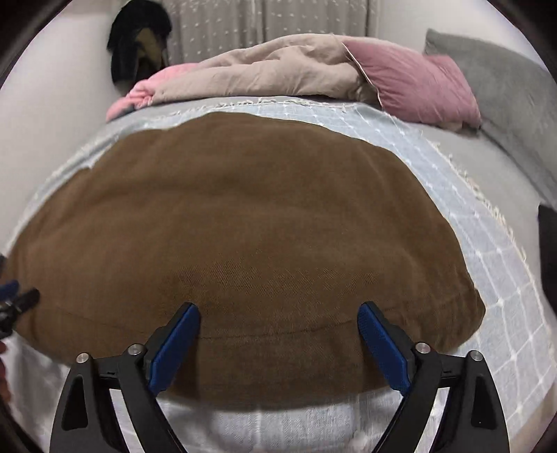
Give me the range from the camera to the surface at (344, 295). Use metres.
0.119 m

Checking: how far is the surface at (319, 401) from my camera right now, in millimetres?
97 mm

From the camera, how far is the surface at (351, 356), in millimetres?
103 mm

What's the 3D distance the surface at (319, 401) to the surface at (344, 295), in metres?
0.065 m

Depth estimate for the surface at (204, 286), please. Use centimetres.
11.7 cm

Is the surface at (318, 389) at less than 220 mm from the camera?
Yes

